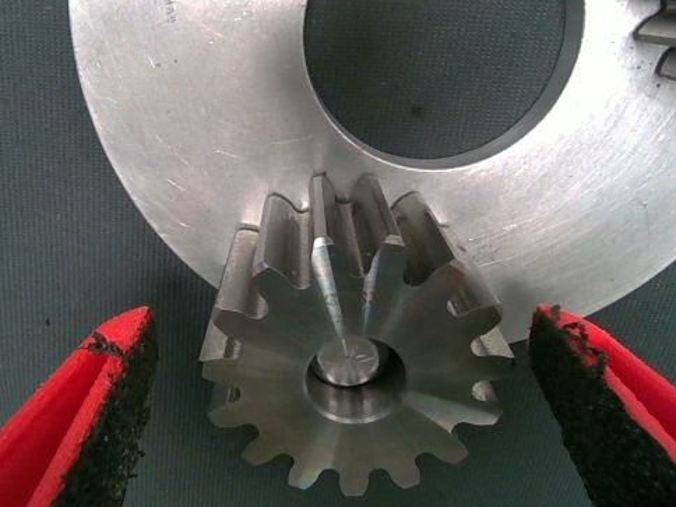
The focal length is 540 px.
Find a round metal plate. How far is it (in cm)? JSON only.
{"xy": [577, 206], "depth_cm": 10.6}
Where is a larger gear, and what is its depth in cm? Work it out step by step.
Location: (348, 345)
Edge pixels: (260, 232), (420, 454)
Size in the image = √((420 − 260)² + (454 − 232)²) = 274 px
Physical size ≈ 4.8 cm
Depth = focal length × physical size / size in the image = 540 × 4.8 / 274 = 9.5 cm
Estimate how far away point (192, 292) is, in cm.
12.1
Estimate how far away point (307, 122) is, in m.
0.101
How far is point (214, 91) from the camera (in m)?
0.100
